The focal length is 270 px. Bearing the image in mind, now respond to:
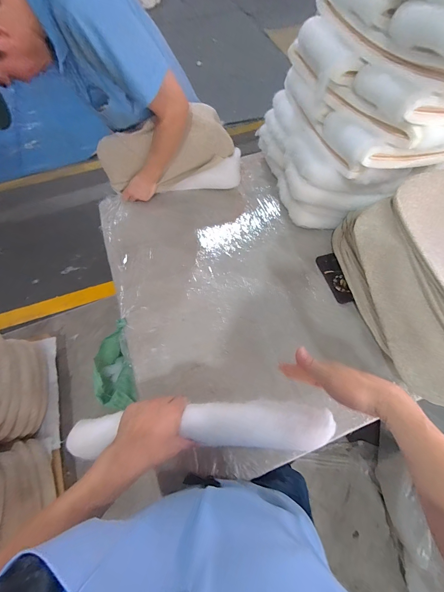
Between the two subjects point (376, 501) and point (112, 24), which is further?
point (376, 501)

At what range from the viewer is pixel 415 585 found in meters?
0.911

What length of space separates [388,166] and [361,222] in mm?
133

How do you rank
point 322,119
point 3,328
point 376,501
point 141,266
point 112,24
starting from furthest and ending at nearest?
point 3,328, point 376,501, point 141,266, point 322,119, point 112,24

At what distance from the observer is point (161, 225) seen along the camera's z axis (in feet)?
3.109

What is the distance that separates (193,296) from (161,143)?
48.3cm

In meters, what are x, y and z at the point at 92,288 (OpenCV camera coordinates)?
(-0.858, -0.049, 1.801)

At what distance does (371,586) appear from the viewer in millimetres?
1020

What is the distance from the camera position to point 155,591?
0.197 meters

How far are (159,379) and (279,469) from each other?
0.340 metres

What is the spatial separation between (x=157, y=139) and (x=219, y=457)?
0.872 m

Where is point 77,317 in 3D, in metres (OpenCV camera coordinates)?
(-0.888, 0.135, 1.672)

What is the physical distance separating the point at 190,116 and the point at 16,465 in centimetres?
138.4

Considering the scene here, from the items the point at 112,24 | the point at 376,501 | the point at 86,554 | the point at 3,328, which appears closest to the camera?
the point at 86,554

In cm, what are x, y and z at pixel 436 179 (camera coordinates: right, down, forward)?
(49.0, -26.6, 62.1)

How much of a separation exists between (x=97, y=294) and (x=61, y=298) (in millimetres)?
239

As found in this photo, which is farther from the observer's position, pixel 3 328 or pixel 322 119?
pixel 3 328

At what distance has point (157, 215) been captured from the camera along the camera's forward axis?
964 mm

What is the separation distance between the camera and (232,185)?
0.970 meters

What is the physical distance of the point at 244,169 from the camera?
1.060 meters

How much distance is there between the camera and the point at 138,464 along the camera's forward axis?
15.04 inches

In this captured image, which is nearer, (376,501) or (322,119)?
(322,119)

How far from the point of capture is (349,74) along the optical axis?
61.3 cm
